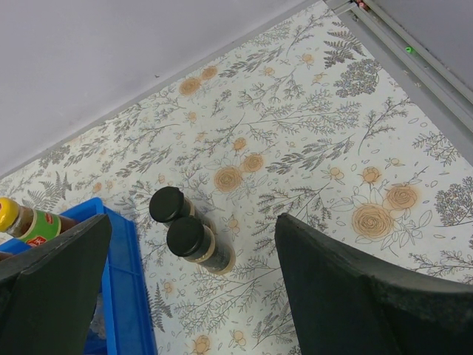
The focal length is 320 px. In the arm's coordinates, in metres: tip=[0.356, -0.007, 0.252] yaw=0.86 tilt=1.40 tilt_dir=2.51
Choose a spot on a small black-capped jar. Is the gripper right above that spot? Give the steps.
Small black-capped jar: pixel (193, 242)
Going straight down, the gripper lands at: (290, 297)
Offset right in the image ~ -0.066 m
Offset up in the image ~ 0.040 m
Image right, in the arm's axes = (cos(yaw), sin(yaw)) = (cos(0.86), sin(0.86)) = (0.652, 0.758)
Image up, in the arm's axes = (-sin(yaw), cos(yaw)) = (-0.758, 0.652)
Move = offset right * image right + offset up * image up = -0.066 * (0.652, 0.758) + 0.040 * (-0.758, 0.652) = (-0.073, -0.024) m
New position = tip + move = (0.356, -0.007) + (-0.073, -0.024) = (0.283, -0.031) m
Distance to move = sqrt((-0.073)**2 + (-0.024)**2) = 0.077 m
Lined up (within 0.02 m)? 0.077 >= 0.02, so no
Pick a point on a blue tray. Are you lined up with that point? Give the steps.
Blue tray: pixel (130, 334)
Going straight down, the gripper lands at: (290, 297)
Offset right in the image ~ -0.166 m
Offset up in the image ~ -0.035 m
Image right, in the arm's axes = (cos(yaw), sin(yaw)) = (cos(0.86), sin(0.86)) = (0.652, 0.758)
Image up, in the arm's axes = (-sin(yaw), cos(yaw)) = (-0.758, 0.652)
Move = offset right * image right + offset up * image up = -0.166 * (0.652, 0.758) + (-0.035) * (-0.758, 0.652) = (-0.082, -0.149) m
New position = tip + move = (0.356, -0.007) + (-0.082, -0.149) = (0.274, -0.156) m
Distance to move = sqrt((-0.082)**2 + (-0.149)**2) = 0.170 m
Lined up (within 0.02 m)? 0.170 >= 0.02, so no
